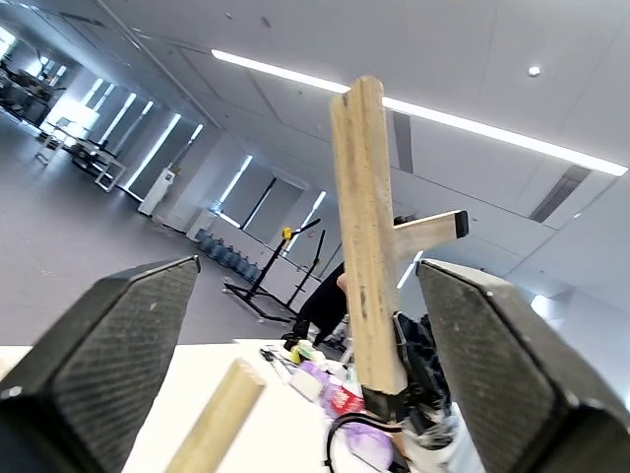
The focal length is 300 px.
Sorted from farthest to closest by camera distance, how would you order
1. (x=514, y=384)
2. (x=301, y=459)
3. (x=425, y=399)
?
(x=301, y=459) → (x=425, y=399) → (x=514, y=384)

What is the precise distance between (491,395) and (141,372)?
74 mm

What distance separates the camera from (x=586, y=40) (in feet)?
4.498

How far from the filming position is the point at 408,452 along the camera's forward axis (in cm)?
26.3

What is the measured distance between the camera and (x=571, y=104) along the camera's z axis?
5.492 feet

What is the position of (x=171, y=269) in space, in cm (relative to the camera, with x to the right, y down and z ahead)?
(-3.9, 0.5, 8.1)

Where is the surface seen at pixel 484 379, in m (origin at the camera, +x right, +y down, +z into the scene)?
(0.035, 0.026, 0.062)

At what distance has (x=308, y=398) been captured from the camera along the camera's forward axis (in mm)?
884

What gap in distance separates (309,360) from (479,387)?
1.056 meters

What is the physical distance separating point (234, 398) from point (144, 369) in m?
0.204

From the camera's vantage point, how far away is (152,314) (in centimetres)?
7.1

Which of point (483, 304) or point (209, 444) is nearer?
point (483, 304)

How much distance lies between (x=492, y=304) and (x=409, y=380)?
7.52 inches

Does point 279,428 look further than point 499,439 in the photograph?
Yes

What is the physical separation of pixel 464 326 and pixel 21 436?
0.082 m

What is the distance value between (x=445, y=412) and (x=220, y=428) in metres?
0.179

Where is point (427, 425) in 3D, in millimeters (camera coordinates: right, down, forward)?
(90, 139, 239)

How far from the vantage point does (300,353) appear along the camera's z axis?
1095mm

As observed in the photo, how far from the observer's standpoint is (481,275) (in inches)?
2.84

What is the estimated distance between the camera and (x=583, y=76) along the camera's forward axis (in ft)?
4.962

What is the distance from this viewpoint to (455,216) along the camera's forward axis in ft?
0.831

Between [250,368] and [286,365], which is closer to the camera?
[250,368]

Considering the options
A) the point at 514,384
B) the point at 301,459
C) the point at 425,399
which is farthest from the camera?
the point at 301,459
